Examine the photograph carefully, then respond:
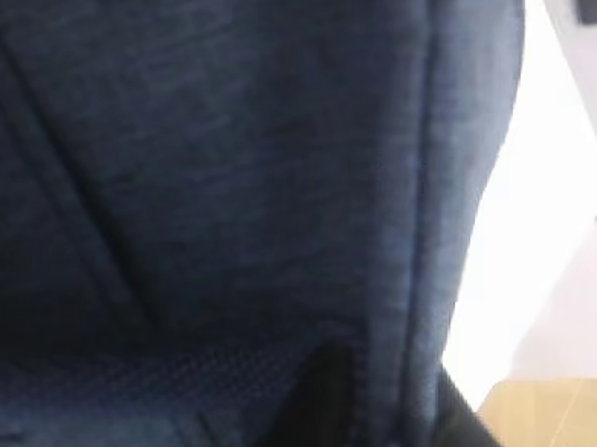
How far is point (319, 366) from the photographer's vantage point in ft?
0.363

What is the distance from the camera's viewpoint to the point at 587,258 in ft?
3.253

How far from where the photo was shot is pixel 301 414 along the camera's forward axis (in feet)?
0.313

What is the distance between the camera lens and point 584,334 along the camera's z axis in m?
1.098

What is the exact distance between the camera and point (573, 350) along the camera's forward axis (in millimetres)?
1135

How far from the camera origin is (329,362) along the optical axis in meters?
0.111

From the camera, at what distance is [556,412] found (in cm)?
186.5

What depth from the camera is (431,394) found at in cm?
9.7
